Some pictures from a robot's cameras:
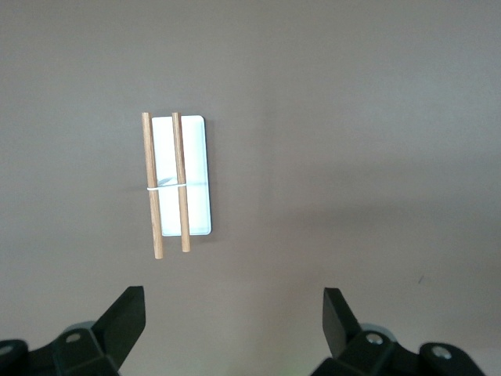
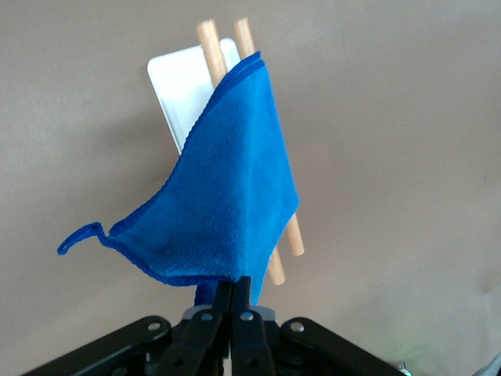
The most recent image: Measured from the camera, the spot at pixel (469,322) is 69.4 centimeters away.
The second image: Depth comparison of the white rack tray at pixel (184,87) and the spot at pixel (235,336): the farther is the white rack tray at pixel (184,87).
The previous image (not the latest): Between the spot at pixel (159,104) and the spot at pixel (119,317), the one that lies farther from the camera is the spot at pixel (159,104).
